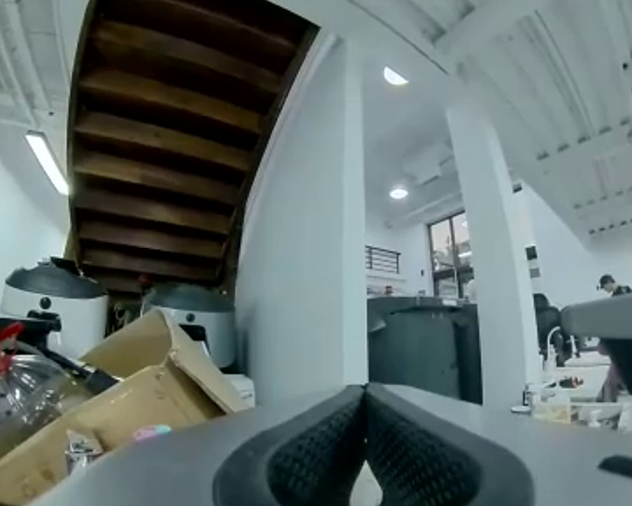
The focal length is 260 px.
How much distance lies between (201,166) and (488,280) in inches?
76.38

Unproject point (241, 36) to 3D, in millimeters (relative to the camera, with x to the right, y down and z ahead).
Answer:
(-456, -1194, 1244)

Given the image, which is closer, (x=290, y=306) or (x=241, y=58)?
(x=290, y=306)

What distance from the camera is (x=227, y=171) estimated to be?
1.825m

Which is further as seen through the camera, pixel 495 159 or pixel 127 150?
pixel 127 150

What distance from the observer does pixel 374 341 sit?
100.4cm

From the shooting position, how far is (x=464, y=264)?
5155mm

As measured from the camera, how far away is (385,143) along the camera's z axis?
503.6 centimetres

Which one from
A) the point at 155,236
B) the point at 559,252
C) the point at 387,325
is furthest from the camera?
the point at 559,252

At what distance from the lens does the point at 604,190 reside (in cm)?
247.3

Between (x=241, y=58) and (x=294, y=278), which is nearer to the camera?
(x=294, y=278)

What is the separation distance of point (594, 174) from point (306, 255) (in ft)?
12.914

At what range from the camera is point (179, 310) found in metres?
1.281

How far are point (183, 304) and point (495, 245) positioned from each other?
163.4 centimetres

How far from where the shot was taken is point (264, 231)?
1.862 meters

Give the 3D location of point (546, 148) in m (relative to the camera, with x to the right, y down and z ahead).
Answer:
(2.386, -1.155, 2.046)

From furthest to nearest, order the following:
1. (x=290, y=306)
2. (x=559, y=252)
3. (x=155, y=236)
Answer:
(x=559, y=252) → (x=155, y=236) → (x=290, y=306)

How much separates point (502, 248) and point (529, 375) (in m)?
0.642

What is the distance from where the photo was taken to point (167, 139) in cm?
155.4

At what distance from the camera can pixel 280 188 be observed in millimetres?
1690

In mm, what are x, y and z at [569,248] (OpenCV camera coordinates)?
(5221, -132, 3978)

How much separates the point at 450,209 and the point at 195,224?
6.023 meters

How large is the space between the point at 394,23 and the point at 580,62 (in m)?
1.495
